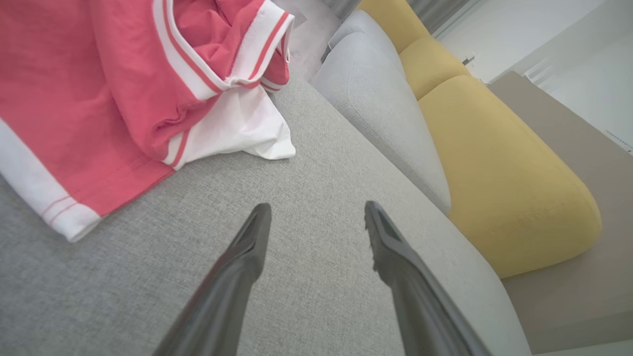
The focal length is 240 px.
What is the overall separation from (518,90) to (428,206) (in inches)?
60.03

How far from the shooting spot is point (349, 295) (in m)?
0.210

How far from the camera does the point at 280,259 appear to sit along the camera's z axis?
0.594 ft

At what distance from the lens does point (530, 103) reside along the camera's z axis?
129.5cm

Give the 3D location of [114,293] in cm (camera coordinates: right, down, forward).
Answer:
(-10.0, 5.2, 11.5)

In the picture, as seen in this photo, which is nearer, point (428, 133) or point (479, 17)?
point (428, 133)

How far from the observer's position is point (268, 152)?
21.9 centimetres

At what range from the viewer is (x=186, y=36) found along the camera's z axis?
16.6cm

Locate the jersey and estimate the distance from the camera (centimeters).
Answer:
(74, 74), 12.5 centimeters

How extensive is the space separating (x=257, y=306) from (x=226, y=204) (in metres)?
0.072

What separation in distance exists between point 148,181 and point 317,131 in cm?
20.7

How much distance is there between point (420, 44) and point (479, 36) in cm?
51.9

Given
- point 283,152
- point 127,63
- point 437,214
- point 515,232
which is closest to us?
point 127,63

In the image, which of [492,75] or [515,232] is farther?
[492,75]

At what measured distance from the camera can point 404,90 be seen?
116.0cm

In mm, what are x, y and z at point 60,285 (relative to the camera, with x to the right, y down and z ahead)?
(-117, 44, 104)

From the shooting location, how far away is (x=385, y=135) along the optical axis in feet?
2.225

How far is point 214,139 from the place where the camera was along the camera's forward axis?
17.5 centimetres
